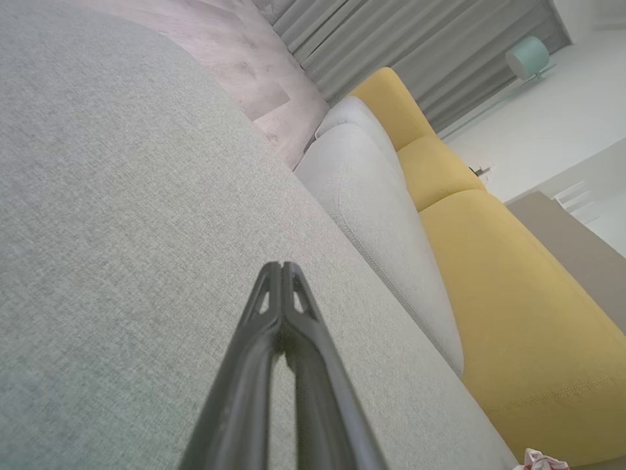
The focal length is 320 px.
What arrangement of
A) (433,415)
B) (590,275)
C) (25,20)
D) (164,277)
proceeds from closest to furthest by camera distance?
(164,277) < (25,20) < (433,415) < (590,275)

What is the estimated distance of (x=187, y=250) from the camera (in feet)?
0.595

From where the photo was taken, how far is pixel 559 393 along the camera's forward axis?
704mm

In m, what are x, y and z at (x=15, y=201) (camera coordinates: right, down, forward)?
(-0.125, -0.015, 0.120)

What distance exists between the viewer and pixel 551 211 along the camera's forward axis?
5.217 feet

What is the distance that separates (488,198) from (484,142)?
1388 mm

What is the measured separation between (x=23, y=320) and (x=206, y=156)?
18.1cm

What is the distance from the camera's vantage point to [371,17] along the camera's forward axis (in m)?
3.128

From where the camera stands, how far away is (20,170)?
0.128 metres

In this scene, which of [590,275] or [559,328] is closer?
[559,328]

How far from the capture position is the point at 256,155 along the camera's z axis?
0.343m

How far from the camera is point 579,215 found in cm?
173.5

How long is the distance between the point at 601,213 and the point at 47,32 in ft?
7.371

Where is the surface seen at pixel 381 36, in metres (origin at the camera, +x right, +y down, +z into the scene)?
(0.655, -1.917, 3.193)

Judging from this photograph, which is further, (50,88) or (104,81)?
(104,81)

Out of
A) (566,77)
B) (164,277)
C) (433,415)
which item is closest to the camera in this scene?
(164,277)

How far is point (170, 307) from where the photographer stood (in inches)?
6.03

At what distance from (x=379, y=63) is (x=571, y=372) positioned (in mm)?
3278

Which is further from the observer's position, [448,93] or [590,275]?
[448,93]

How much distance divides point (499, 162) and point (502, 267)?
1.461 meters

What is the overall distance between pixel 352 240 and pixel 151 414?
537 mm

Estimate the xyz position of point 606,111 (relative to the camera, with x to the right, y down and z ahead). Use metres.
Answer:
(1.661, -0.698, 1.922)

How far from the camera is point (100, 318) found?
0.407 ft
